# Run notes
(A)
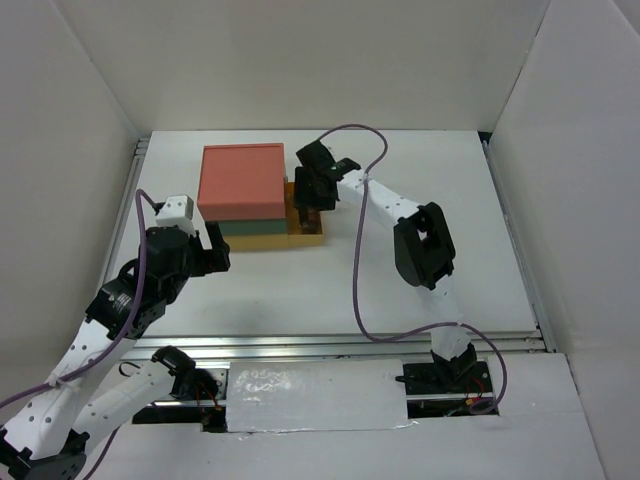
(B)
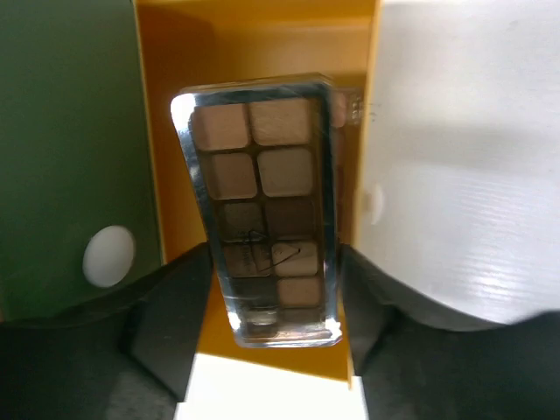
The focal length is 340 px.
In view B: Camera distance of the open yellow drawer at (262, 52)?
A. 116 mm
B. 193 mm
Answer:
B
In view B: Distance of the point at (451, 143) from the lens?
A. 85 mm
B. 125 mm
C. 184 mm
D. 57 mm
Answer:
C
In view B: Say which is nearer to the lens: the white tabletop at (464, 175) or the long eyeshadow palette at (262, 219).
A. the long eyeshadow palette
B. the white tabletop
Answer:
A
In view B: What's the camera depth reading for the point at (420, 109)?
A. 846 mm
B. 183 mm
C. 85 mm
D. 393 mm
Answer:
B
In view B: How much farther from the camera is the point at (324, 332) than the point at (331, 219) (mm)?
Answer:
23 mm.
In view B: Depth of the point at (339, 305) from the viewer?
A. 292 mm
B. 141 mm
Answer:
B
